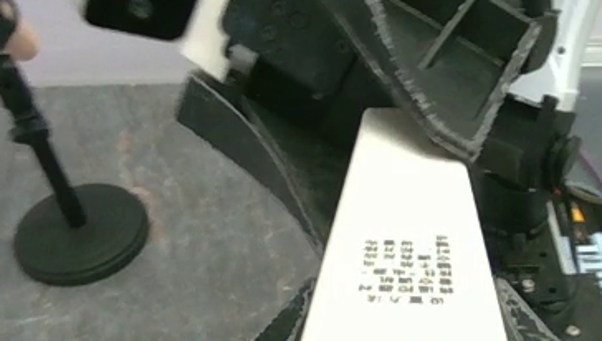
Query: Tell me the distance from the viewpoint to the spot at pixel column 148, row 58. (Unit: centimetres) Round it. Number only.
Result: 88
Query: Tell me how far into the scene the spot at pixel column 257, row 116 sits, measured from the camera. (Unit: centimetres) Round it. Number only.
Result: 25
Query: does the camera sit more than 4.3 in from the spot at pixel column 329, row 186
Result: Yes
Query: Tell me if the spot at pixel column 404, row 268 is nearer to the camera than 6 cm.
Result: No
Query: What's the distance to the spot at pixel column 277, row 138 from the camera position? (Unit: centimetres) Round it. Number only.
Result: 24
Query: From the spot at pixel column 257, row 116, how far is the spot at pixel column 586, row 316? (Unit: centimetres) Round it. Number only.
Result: 42
